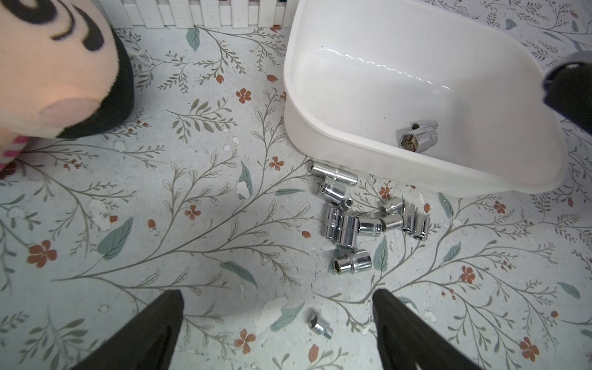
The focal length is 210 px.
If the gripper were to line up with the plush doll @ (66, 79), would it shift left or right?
left
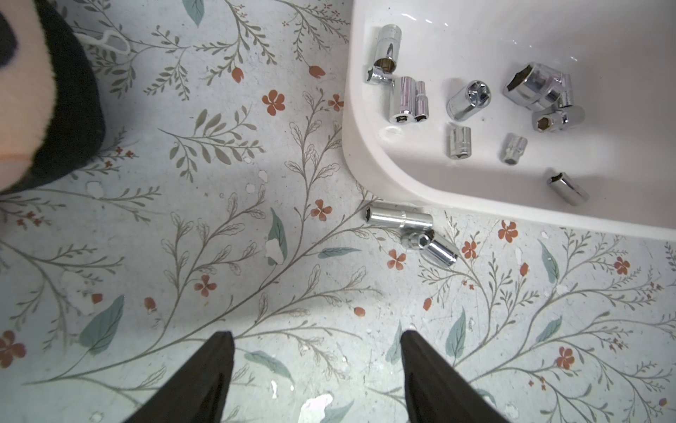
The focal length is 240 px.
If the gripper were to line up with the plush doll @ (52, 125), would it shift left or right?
left
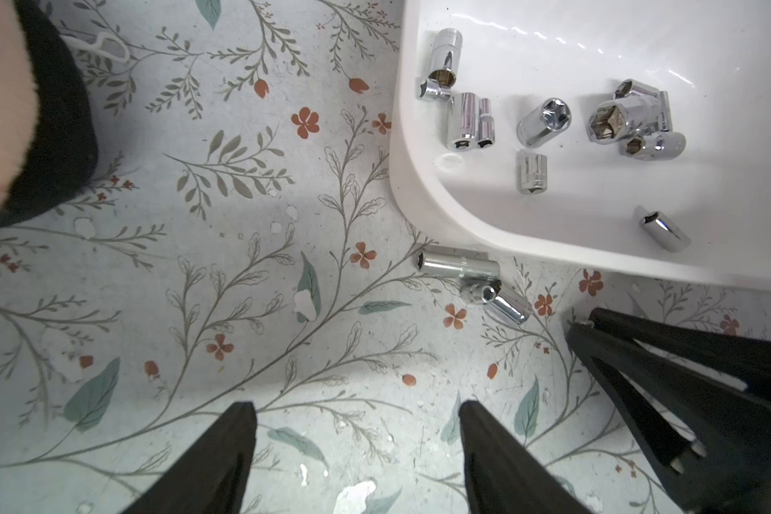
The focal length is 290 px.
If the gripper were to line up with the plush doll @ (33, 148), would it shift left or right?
left
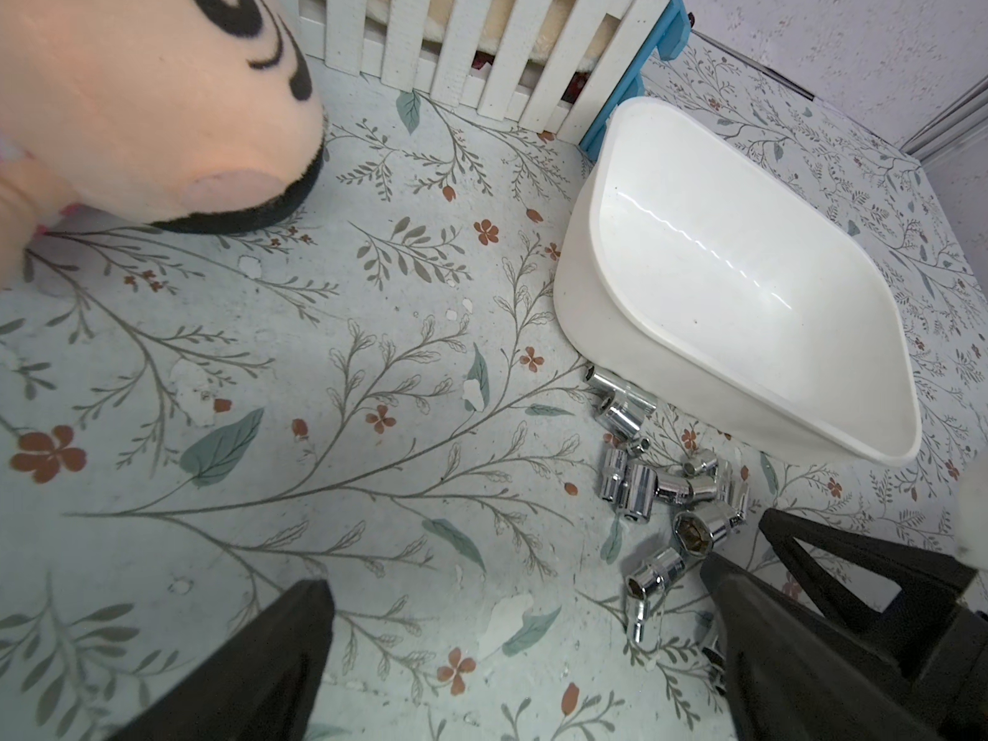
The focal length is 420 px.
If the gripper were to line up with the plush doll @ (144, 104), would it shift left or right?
left
